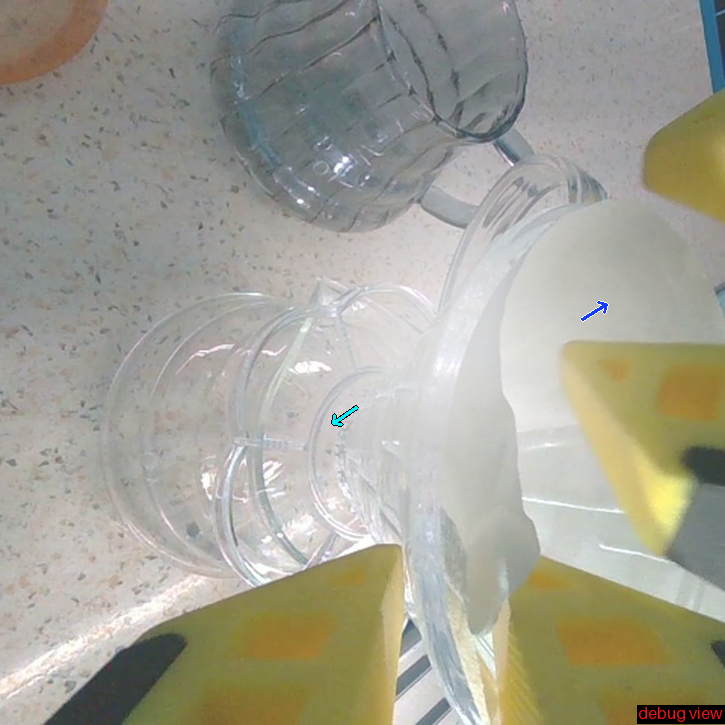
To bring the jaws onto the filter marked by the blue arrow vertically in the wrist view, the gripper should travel 2.3cm up.
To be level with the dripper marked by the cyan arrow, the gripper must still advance 15.6cm.
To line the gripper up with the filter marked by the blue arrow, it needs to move 3.6cm right.
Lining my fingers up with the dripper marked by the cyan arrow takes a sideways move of 5.2cm left.
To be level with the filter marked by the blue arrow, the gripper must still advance 5.9cm.
